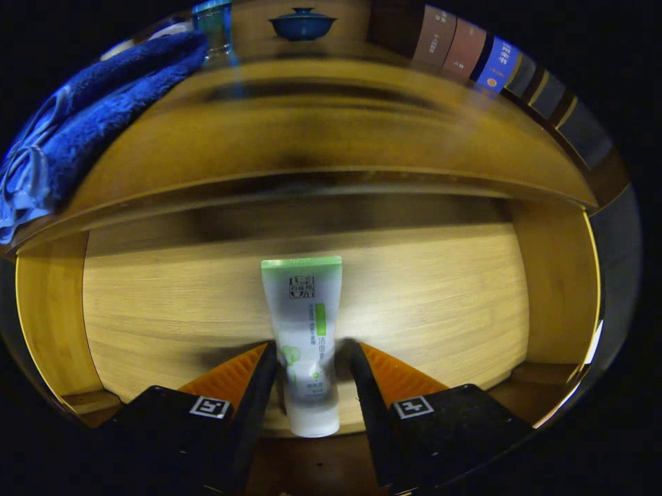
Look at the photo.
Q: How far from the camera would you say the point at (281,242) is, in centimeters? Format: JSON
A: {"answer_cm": 16.2}
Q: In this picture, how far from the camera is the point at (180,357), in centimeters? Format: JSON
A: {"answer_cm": 13.1}
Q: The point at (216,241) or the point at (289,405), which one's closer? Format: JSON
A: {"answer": "point at (289,405)"}
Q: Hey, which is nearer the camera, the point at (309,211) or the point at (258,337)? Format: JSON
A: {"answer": "point at (258,337)"}
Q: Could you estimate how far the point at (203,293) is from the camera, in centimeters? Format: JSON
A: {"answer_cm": 14.7}
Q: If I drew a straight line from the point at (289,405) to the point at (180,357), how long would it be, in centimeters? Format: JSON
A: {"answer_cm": 9.8}
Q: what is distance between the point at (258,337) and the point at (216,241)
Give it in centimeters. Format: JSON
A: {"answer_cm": 8.9}
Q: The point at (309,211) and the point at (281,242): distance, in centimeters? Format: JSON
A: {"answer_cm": 3.5}
